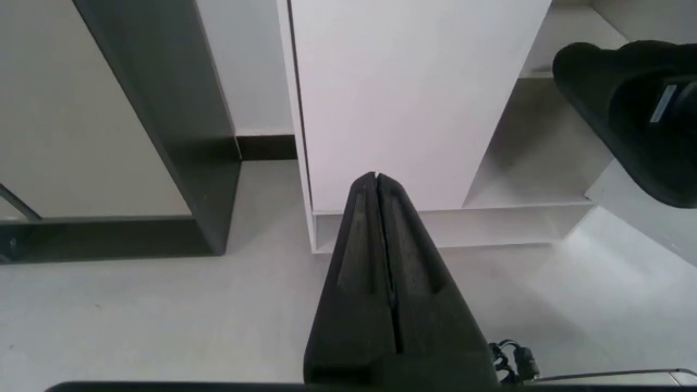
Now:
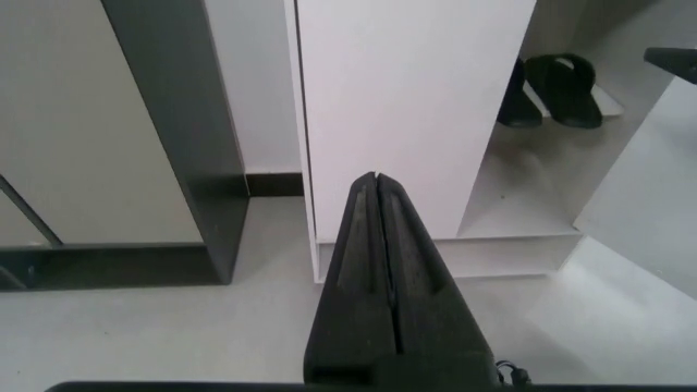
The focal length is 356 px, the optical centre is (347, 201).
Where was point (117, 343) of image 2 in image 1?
[110, 317]
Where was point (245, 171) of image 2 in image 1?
[235, 134]
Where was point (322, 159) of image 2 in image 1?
[319, 128]
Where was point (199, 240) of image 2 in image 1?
[187, 213]
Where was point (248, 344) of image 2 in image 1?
[245, 317]
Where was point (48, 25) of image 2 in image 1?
out of view
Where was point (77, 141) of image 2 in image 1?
[38, 109]
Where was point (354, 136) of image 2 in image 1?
[355, 103]
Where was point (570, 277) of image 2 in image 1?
[575, 245]
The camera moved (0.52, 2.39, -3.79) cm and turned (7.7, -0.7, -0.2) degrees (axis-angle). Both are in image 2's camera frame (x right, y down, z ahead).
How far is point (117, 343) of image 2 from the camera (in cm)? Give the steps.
In image 1: (110, 317)
Lens distortion: small
Corrected for the turn = (110, 317) rotated by (-7.7, 0.7, 0.2) degrees = (103, 371)
Parallax in y = 371 - 343 = 28 px
Pixels from centre = 371 - 201 = 170 px
Depth = (focal length × move down - pixels from centre × move ahead) / parallax = (356 × 2.39 - 170 × (-3.79)) / 28 = (850.84 - (-644.3)) / 28 = 1495.14 / 28 = 53.4 cm
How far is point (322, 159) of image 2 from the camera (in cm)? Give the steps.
In image 1: (319, 128)
Lens distortion: small
Corrected for the turn = (319, 128) rotated by (-7.7, 0.7, 0.2) degrees = (324, 177)
Parallax in y = 177 - 159 = 18 px
Pixels from centre = 177 - 201 = -24 px
Depth = (focal length × move down - pixels from centre × move ahead) / parallax = (356 × 2.39 - (-24) × (-3.79)) / 18 = (850.84 - 90.96) / 18 = 759.88 / 18 = 42.2 cm
